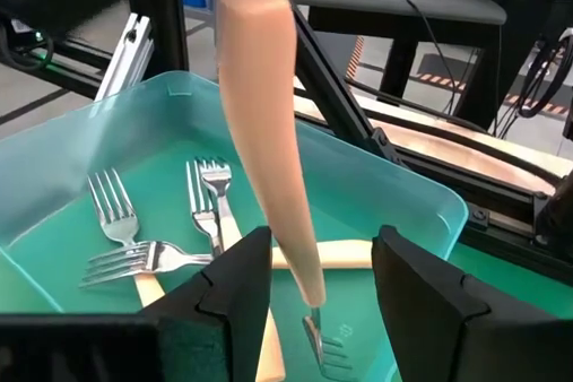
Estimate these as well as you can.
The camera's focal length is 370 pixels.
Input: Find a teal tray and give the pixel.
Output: [55, 168]
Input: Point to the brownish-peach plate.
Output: no brownish-peach plate in view
